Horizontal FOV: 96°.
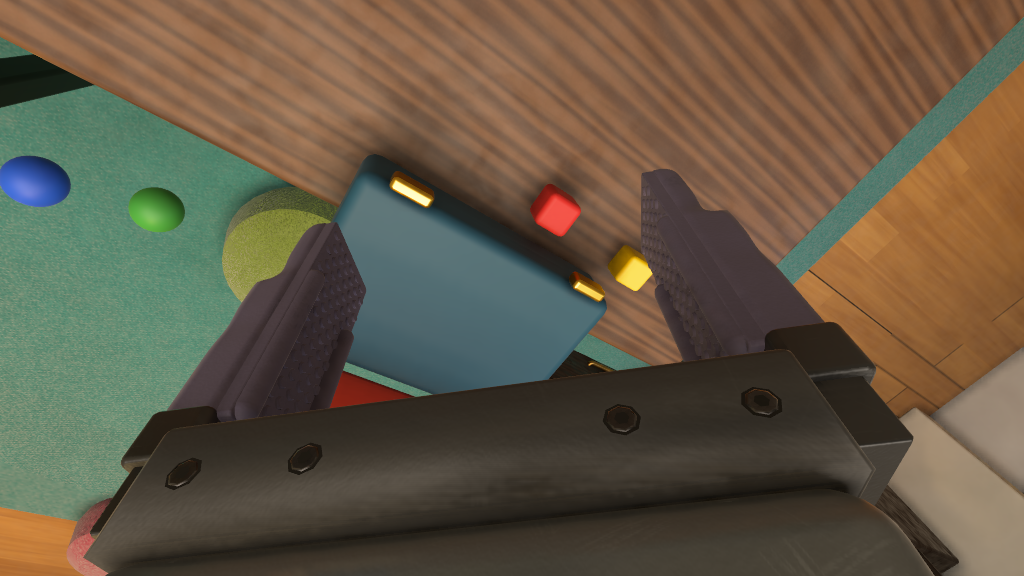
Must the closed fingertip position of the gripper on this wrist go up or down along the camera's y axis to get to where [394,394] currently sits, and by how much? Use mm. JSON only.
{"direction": "down", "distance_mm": 120}

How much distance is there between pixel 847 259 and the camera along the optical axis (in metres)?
1.59

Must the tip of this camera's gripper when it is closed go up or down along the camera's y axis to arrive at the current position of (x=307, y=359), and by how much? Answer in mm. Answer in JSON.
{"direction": "down", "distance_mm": 35}

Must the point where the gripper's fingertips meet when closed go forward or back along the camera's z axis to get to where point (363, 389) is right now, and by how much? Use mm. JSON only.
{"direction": "forward", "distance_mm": 282}

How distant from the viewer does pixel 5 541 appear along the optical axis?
1692 mm

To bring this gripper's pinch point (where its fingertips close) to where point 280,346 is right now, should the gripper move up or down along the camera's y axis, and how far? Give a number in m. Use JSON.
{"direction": "down", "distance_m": 0.030}

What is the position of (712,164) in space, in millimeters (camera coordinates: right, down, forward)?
(199, -122, 463)

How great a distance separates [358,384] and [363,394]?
0.036ft

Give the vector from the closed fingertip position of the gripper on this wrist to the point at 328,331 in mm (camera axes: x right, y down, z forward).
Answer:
(-45, 29, -23)

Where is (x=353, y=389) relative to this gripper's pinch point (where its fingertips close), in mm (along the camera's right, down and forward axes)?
(-139, 110, 275)

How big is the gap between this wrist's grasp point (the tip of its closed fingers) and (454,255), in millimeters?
246

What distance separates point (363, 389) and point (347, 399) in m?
0.02

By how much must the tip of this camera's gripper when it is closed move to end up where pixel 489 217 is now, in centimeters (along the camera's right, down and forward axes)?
(-1.5, -5.0, 29.1)

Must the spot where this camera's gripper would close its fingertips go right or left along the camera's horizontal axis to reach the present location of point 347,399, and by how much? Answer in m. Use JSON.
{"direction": "left", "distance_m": 0.141}

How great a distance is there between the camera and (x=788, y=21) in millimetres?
404

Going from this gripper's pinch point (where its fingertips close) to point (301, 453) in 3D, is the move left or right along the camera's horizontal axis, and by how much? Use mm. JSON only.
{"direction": "left", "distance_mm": 23}

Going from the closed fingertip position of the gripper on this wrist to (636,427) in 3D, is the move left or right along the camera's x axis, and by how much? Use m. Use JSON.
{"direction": "right", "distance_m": 0.022}

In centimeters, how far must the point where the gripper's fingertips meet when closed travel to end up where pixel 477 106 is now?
28.7

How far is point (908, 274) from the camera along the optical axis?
166.6 centimetres

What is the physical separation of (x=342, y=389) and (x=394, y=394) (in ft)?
0.17
